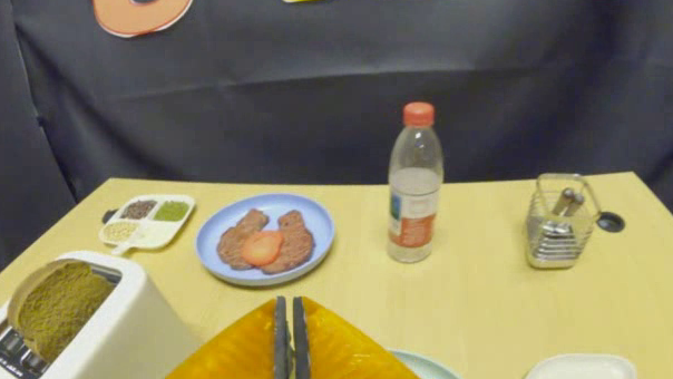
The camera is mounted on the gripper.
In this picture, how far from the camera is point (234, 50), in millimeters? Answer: 663
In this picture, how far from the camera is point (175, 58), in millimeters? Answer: 674
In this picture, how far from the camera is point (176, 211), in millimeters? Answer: 603
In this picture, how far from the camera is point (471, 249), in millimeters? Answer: 489
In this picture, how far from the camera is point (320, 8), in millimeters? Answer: 608
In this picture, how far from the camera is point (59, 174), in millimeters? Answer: 815
